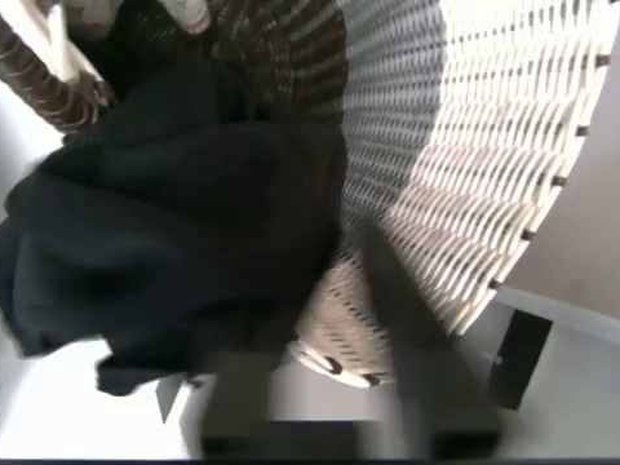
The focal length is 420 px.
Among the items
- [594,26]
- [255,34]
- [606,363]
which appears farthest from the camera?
[606,363]

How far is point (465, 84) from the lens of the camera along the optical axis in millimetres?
370

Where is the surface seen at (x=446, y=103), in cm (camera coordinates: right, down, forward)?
(12.6, -11.8, 38.8)

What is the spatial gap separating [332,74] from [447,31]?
0.174 m

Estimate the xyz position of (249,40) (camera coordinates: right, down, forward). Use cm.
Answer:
(-7.8, -25.0, 53.7)

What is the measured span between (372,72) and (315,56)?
0.094 meters

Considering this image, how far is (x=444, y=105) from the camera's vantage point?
15.34 inches

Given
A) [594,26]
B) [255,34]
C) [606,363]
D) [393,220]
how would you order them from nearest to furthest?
[594,26] → [393,220] → [255,34] → [606,363]

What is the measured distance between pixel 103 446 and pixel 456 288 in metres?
0.619

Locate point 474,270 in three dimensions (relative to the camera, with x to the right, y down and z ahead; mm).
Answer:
(117, 27, 301)

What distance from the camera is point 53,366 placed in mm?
580

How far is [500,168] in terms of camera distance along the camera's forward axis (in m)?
0.327

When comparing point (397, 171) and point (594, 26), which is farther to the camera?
point (397, 171)

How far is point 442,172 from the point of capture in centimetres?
37.3

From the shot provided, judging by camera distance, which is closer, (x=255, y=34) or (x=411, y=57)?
(x=411, y=57)

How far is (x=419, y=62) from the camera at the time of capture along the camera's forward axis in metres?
0.413

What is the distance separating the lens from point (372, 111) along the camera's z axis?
1.563ft

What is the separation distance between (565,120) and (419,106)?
0.486 feet

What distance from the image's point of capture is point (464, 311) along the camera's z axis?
0.289m

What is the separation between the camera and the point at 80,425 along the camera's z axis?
0.611 metres

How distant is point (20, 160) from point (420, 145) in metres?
0.494

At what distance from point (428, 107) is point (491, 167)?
0.341 ft

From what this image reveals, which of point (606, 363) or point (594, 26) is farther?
point (606, 363)
